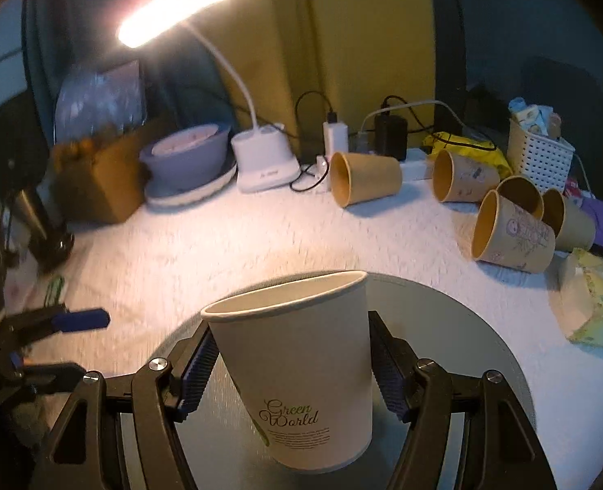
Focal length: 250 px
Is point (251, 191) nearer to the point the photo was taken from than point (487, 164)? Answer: no
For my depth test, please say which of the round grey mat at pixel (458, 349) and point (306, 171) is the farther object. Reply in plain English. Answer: Point (306, 171) is further.
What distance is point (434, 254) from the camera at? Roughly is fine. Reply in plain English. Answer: About 232 mm from the camera.
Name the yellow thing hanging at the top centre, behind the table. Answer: A yellow curtain
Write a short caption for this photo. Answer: Robot gripper holding a paper cup
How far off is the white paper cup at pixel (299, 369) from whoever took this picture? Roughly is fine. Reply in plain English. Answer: 72 mm from the camera.
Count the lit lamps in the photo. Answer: There is one lit lamp.
